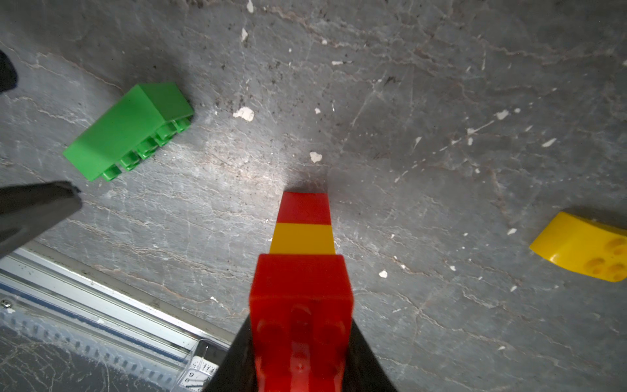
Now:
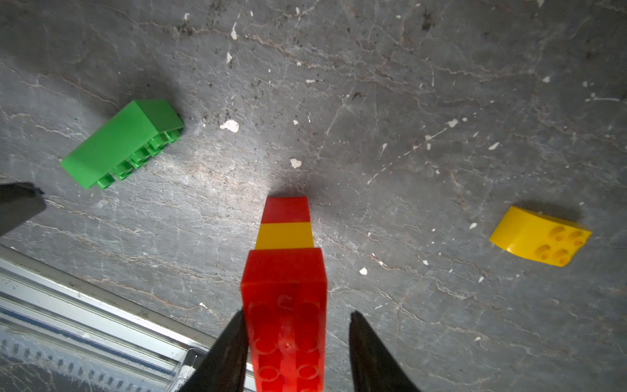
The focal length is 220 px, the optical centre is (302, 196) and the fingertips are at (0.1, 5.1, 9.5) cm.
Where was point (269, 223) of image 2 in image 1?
[285, 223]
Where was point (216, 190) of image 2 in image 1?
[228, 184]
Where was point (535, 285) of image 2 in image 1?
[575, 298]
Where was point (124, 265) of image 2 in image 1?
[135, 256]
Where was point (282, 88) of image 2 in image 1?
[304, 71]
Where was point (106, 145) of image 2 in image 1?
[112, 133]
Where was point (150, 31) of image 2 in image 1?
[155, 2]
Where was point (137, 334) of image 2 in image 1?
[150, 323]
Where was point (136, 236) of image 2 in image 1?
[146, 228]
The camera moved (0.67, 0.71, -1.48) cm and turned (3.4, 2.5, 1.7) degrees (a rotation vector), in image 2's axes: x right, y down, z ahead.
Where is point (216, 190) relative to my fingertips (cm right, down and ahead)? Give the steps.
Match in image 1: (228, 184)
Lens distortion: small
With the camera's turn undone = (228, 184) rotated by (-3.4, -2.5, -1.7) degrees = (217, 199)
Parallax in y = 199 - 190 = 9 px, too small to triangulate
Estimated depth: about 17.0 cm
Right of the camera = (x - centre x) * depth / focal length = (216 - 302) * 17.0 / 220 = -6.6 cm
Down from the camera = (y - centre y) * depth / focal length = (190 - 196) * 17.0 / 220 = -0.5 cm
From the fingertips = (right, down, depth) - fingertips = (-6.6, -0.5, 17.0) - (0.1, 5.1, 9.5) = (-6.7, -5.6, 7.5) cm
Between the fingers? no
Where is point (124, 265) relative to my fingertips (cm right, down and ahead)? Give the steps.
Match in image 1: (135, 256)
Lens distortion: small, but non-square pixels can throw off triangulation
Estimated depth: about 19.6 cm
Right of the camera: about -15.8 cm
Down from the camera: about 5.7 cm
From the fingertips = (right, down, depth) - fingertips = (-15.8, 5.7, 19.6) - (0.1, 5.1, 9.5) = (-15.9, 0.6, 10.1) cm
Between the fingers? no
